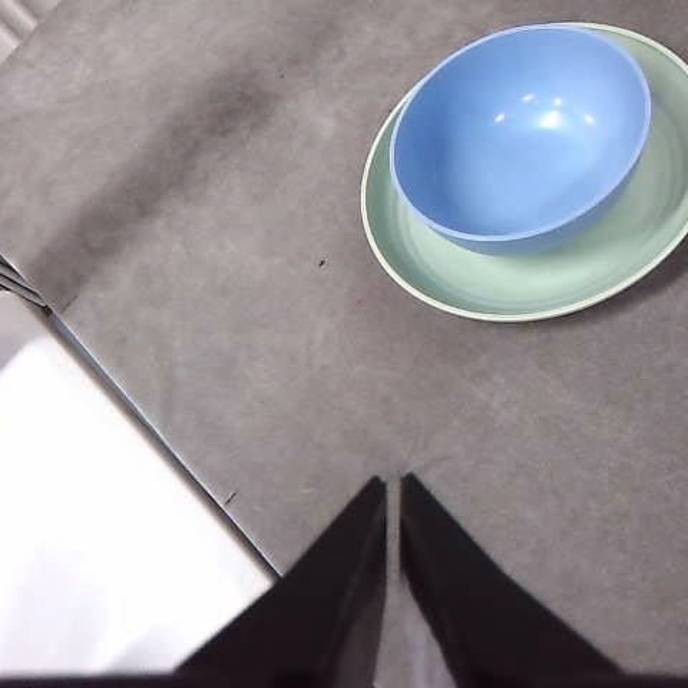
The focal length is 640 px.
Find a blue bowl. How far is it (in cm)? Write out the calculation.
Pixel: (519, 136)
Edges: (464, 245), (573, 27)
Size in the image = sqrt((573 - 464)^2 + (245 - 27)^2) = 244 px
Real size ≈ 13.6 cm
Distance = focal length * real size / size in the image = 640 * 13.6 / 244 = 35.7 cm
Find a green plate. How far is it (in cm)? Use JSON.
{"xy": [555, 283], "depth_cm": 36.0}
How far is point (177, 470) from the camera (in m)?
0.404
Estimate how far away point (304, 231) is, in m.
0.442
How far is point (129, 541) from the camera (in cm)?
39.3
